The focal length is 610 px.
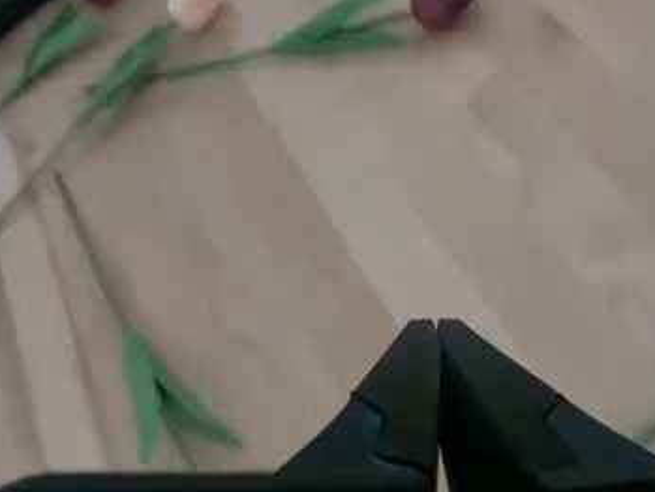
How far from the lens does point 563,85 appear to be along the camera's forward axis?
0.35 m

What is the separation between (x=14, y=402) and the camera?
16.99 inches

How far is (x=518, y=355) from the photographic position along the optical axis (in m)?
0.30

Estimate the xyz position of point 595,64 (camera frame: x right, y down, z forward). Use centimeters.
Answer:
(15.9, -10.7, 34.3)

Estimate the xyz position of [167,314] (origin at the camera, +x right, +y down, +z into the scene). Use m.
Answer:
(-0.103, 0.044, 0.405)

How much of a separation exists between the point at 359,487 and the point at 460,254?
0.31m

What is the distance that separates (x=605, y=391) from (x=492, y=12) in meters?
0.25

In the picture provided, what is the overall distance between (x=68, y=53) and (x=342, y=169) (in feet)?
1.03

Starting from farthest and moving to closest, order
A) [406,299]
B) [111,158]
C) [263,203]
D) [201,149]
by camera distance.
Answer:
[111,158], [201,149], [263,203], [406,299]

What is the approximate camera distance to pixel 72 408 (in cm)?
40.9

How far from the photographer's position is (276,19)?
464mm

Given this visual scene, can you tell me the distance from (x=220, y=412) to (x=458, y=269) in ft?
0.53

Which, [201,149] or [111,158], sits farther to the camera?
[111,158]

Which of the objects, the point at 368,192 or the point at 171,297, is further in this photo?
the point at 171,297

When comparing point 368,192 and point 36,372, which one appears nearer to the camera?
point 368,192

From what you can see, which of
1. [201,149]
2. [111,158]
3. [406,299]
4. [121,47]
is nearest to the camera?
[406,299]

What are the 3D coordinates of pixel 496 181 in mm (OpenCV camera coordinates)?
(98, -37, 343)

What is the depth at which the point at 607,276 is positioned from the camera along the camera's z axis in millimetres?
299

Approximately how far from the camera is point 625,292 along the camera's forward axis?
0.29 m

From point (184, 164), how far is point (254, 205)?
74 millimetres

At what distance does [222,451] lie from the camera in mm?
352

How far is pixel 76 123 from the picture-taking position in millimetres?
510

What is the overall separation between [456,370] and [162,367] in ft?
1.09
